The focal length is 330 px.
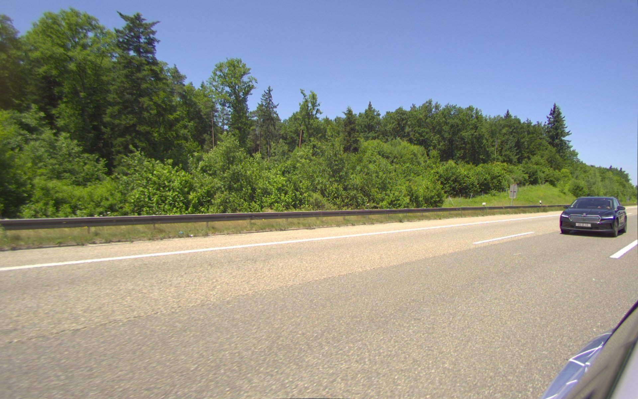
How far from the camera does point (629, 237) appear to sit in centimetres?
1256

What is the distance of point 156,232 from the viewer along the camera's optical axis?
457 inches

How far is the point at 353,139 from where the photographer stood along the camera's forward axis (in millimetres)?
69918

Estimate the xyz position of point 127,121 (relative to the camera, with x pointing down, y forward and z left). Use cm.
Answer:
(-971, 4499, 2555)

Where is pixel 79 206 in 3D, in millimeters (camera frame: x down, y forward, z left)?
(415, 13595, 9684)

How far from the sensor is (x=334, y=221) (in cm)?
1729

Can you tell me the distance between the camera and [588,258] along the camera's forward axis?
8063 mm

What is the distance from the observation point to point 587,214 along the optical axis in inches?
534

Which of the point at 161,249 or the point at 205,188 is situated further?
the point at 205,188

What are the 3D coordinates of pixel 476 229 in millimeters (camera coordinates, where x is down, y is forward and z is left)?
(1491, 14975, -7325)

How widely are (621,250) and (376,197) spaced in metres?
17.3

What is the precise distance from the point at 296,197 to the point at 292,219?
4992mm

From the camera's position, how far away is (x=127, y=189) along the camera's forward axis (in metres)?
17.6

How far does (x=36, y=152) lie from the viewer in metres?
29.1

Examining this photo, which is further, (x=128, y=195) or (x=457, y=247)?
(x=128, y=195)

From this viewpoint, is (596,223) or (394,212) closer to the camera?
(596,223)

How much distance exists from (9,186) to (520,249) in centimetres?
1773

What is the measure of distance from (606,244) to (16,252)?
1692 centimetres

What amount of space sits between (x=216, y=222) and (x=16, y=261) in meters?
6.97

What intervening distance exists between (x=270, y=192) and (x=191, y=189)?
18.3 feet

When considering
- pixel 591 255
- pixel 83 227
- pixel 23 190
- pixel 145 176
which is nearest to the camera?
pixel 591 255

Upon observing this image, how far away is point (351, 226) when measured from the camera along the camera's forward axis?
1596 cm

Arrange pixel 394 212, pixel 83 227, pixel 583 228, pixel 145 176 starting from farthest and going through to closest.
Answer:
pixel 394 212 > pixel 145 176 > pixel 583 228 > pixel 83 227
